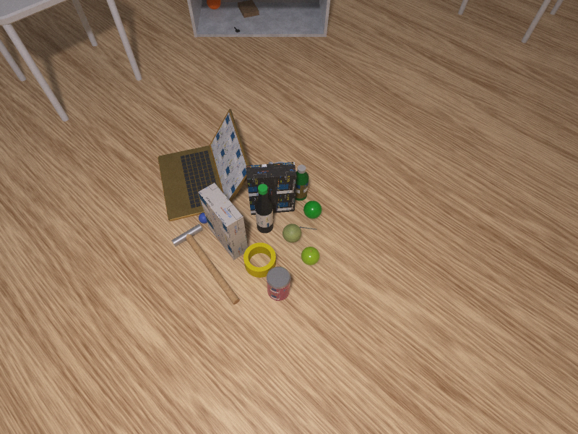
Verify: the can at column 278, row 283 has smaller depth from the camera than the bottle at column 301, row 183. Yes
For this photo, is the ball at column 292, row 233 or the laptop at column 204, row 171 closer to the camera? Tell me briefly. The ball is nearer.
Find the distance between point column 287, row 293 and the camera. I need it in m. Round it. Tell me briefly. I'd estimate 1.2 m.
